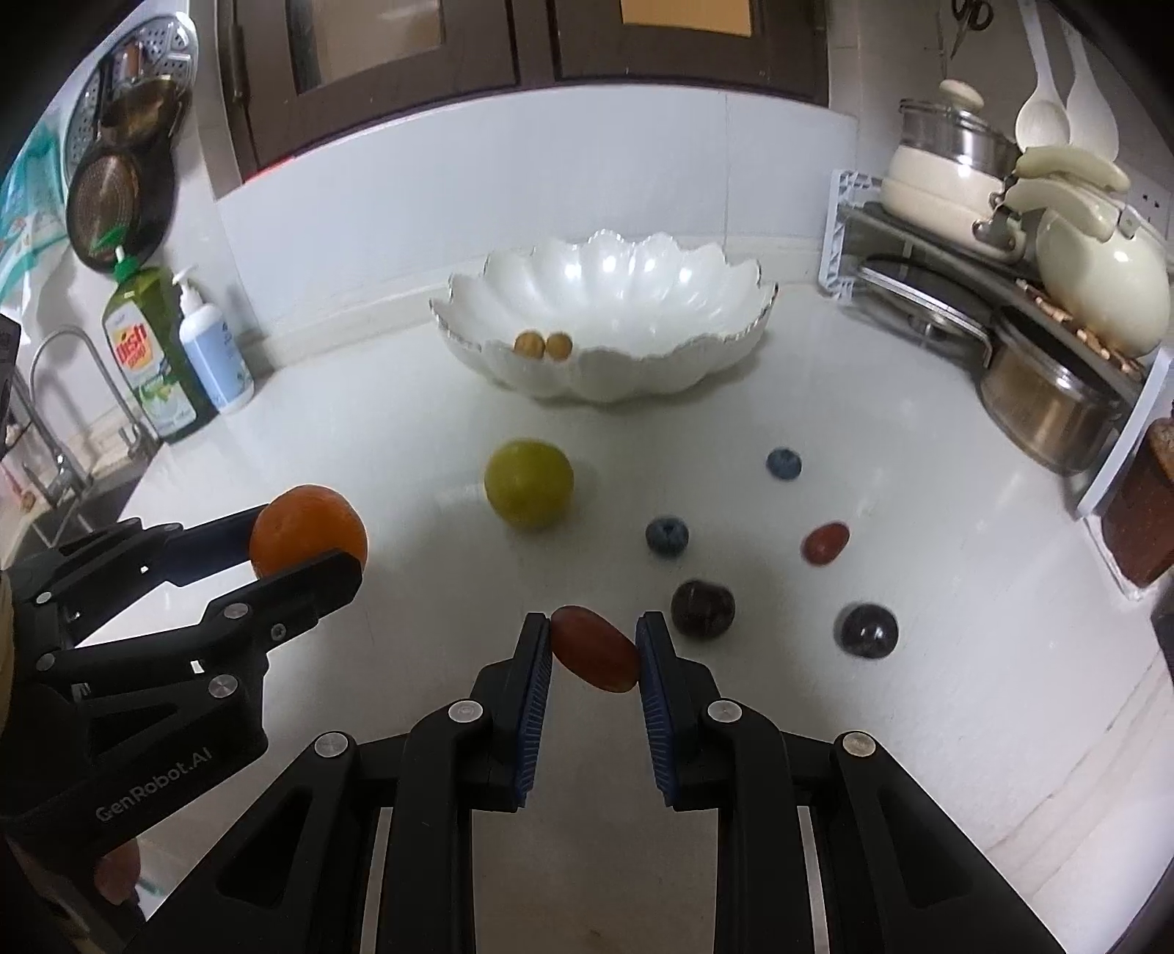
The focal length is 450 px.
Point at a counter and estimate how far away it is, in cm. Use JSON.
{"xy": [367, 441], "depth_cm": 32.9}
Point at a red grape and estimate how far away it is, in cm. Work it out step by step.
Position in the image: (595, 648)
Opposite edges: (574, 674), (612, 624)
Span in the image = sqrt((612 - 574)**2 + (674 - 624)**2) = 63 px
Real span ~ 1.7 cm
Depth = focal length * real span / span in the image = 450 * 1.7 / 63 = 12.1 cm
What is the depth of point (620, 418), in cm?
31.8
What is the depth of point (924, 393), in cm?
32.7
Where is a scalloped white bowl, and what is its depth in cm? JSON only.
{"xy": [690, 364], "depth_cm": 27.1}
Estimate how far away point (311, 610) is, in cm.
10.7
